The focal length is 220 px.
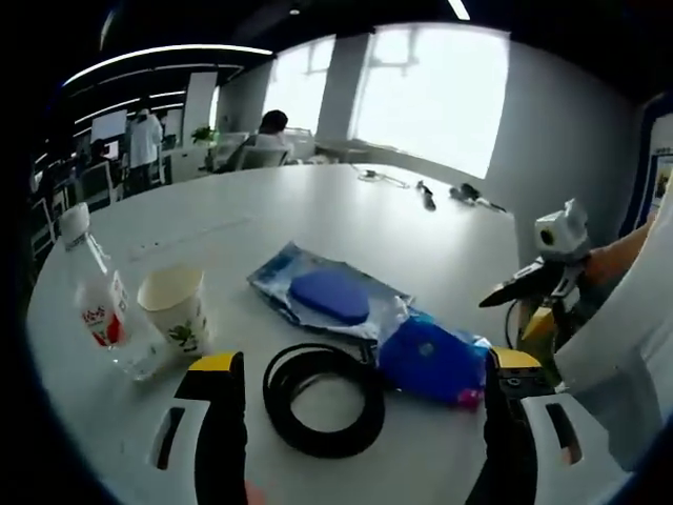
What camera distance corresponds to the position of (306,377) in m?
0.190

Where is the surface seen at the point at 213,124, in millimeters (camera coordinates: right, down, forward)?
(-3636, -3397, 3979)

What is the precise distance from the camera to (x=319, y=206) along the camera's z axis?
24.02 inches

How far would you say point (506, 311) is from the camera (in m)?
0.332

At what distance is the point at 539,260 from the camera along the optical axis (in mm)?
262

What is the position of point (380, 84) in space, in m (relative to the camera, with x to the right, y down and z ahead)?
(0.268, -2.122, 2.093)

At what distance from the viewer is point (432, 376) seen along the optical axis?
18.3 cm

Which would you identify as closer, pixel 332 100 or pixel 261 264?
pixel 261 264

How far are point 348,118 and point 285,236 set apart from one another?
8.663 ft

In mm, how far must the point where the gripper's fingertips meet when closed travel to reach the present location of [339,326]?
135

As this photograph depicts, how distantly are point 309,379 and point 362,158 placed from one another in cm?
248.3

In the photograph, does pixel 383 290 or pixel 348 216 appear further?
pixel 348 216

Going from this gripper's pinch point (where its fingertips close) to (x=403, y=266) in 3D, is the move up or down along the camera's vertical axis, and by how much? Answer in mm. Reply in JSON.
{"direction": "up", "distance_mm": 37}

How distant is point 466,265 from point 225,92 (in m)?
6.562

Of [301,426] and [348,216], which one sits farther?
[348,216]

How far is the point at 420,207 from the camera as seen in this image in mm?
785

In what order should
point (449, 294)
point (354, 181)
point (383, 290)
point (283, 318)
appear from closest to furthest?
point (283, 318) → point (383, 290) → point (449, 294) → point (354, 181)

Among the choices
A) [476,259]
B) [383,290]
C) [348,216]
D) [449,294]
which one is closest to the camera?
[383,290]

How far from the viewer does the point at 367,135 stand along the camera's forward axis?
2.454 m

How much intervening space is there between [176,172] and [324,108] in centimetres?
217.2

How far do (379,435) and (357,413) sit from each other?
0.029m

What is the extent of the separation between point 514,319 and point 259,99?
511.5cm

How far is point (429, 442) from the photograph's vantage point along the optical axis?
14.6cm

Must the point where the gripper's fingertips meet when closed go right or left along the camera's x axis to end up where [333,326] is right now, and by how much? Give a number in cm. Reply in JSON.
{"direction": "left", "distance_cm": 2.6}

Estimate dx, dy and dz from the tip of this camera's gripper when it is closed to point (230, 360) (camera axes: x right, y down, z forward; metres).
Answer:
(-0.058, -0.002, -0.039)

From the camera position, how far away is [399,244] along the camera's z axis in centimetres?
48.3

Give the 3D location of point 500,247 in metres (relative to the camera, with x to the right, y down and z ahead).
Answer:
(0.455, -0.037, 0.612)
